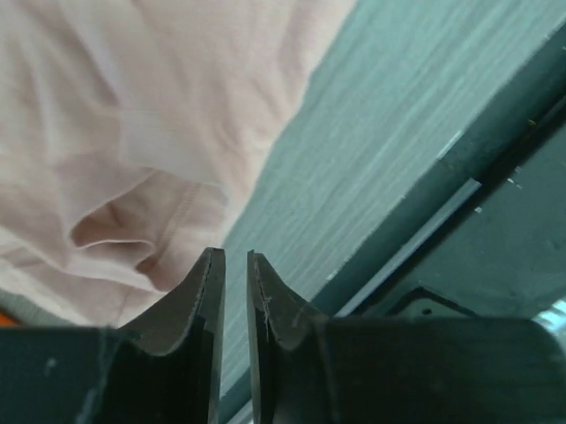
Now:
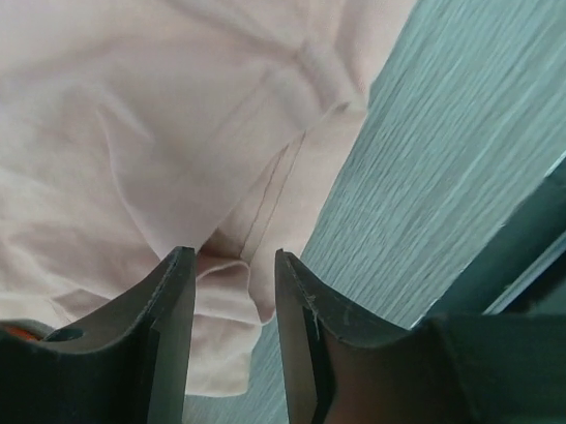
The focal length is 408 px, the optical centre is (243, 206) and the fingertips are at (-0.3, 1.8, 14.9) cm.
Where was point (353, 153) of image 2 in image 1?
[291, 130]
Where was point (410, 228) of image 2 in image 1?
[333, 196]
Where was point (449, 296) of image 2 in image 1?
[358, 255]
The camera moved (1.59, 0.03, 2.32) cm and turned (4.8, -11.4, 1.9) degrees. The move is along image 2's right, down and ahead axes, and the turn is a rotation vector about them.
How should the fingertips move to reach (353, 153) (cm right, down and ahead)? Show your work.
In image 1: (291, 130)
Lens distortion: small
Without the rotation = (291, 130) rotated by (-4.8, 11.4, -1.9) degrees = (373, 159)
Shift in x = 373 - 353 = 20 px
Pixels from centre = 373 - 243 = 130 px
Depth = (focal length × move right - pixels from centre × move ahead) / shift = (408 × 1.59 - 130 × 2.32) / 20 = (648.72 - 301.6) / 20 = 347.12 / 20 = 17.4 cm
Right of the camera = (x - centre x) × depth / focal length = (353 - 243) × 17.4 / 408 = 4.7 cm
Down from the camera = (y - centre y) × depth / focal length = (153 - 206) × 17.4 / 408 = -2.3 cm
Offset = (right, down, depth) - fingertips = (4.7, -2.3, 17.4) - (-0.3, 1.8, 14.9) = (5.0, -4.1, 2.5) cm
Between the fingers? no
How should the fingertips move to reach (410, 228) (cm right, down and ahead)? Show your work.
In image 1: (333, 196)
Lens distortion: small, but the parallax is too slight for a reliable depth
Depth by eye ≈ 18.9 cm
Right of the camera = (x - centre x) × depth / focal length = (410 - 243) × 18.9 / 408 = 7.7 cm
Down from the camera = (y - centre y) × depth / focal length = (228 - 206) × 18.9 / 408 = 1.0 cm
Offset = (right, down, depth) - fingertips = (7.7, 1.0, 18.9) - (-0.3, 1.8, 14.9) = (8.0, -0.8, 4.0) cm
Between the fingers? no
